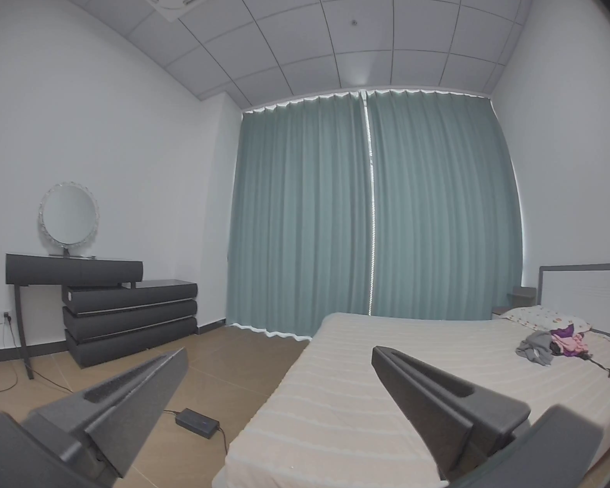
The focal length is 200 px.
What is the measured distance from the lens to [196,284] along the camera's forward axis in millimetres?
1891

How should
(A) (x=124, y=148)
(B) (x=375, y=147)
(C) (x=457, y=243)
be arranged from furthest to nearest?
(B) (x=375, y=147) > (C) (x=457, y=243) > (A) (x=124, y=148)

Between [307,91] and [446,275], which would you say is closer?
[446,275]

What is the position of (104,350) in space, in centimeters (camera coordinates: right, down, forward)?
(-137.1, 73.4, 87.5)

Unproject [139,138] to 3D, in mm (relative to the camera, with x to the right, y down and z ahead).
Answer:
(-1550, -1054, 1425)

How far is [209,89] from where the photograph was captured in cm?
201.8

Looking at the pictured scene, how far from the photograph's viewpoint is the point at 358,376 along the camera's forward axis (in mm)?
625

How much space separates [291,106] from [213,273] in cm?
232.2

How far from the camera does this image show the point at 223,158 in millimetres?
2225

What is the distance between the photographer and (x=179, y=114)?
187.1 cm

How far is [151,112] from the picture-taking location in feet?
4.90

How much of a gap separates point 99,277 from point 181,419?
1.08 metres

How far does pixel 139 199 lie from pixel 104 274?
84.1 cm

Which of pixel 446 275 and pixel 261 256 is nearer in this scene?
pixel 446 275

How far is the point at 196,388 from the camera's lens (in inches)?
36.97

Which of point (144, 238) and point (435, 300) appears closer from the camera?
point (144, 238)

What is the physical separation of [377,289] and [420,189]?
1090mm

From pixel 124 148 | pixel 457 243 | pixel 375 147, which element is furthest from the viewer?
pixel 375 147

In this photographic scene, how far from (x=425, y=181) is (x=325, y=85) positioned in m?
1.60

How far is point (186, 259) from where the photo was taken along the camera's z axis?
195.0cm

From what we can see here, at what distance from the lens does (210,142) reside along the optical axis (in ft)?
6.73

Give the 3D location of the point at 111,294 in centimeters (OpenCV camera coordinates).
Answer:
(-137.3, 34.8, 102.9)

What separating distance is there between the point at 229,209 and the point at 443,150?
100.25 inches
